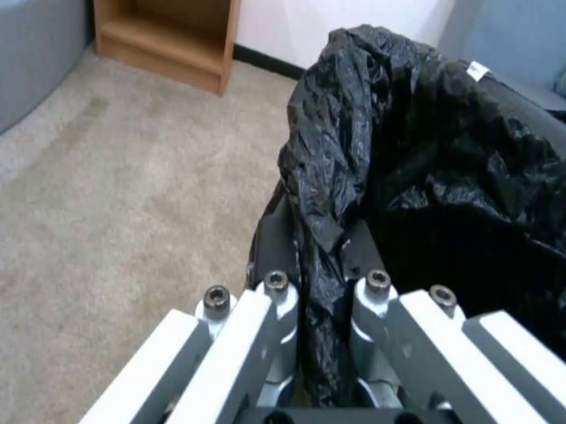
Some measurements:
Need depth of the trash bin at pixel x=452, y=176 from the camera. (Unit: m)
0.18 m.
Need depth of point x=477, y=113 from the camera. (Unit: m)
0.17 m.
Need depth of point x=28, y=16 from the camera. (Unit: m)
0.62 m.
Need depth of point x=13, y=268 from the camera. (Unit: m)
0.44 m.
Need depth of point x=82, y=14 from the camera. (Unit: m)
0.85 m.
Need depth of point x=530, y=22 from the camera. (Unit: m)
1.06 m.
